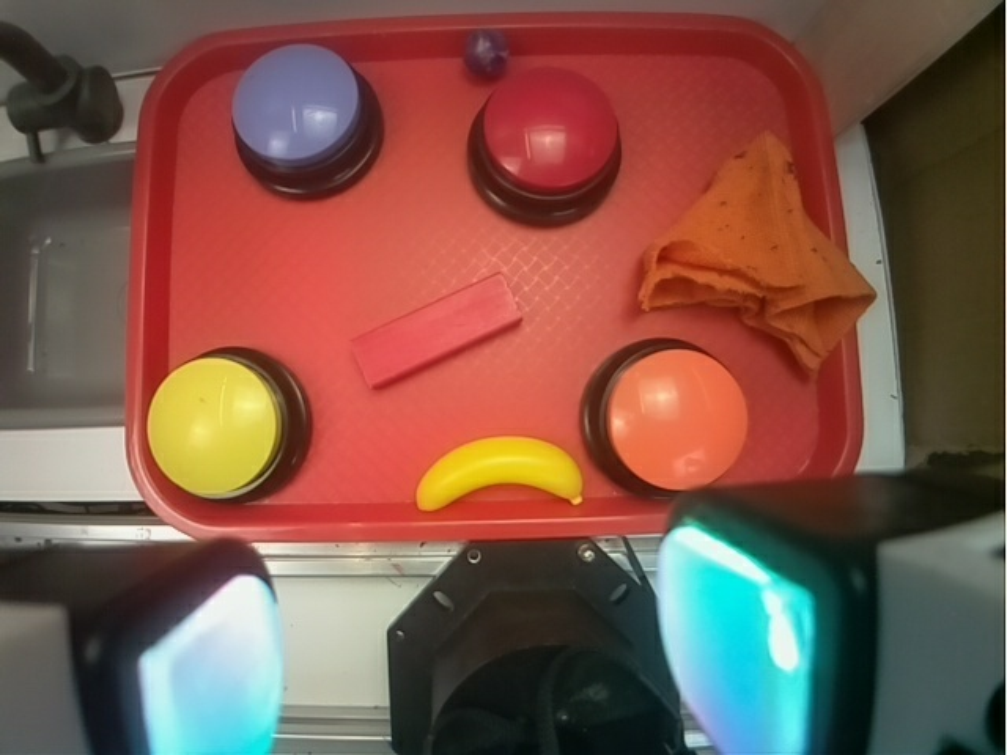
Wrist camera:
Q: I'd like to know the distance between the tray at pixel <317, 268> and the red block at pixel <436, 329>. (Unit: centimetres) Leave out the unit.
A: 7.9
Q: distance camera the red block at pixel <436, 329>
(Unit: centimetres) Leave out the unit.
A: 28.1
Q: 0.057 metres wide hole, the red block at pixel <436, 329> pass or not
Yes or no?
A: yes
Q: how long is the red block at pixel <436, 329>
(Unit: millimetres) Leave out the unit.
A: 90
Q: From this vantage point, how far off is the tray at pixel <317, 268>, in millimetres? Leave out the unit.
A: 293
